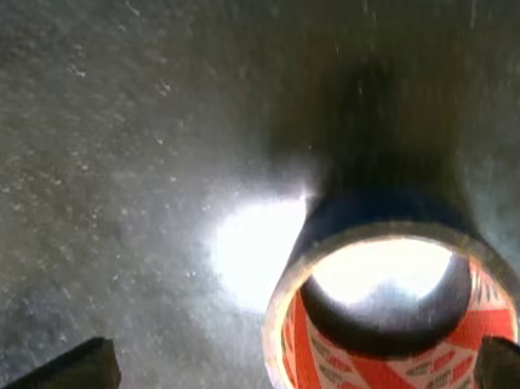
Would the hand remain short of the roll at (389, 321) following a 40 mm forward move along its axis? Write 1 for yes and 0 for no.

1

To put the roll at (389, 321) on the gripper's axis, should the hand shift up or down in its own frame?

down

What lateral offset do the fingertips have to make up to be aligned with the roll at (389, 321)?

right: 42 mm

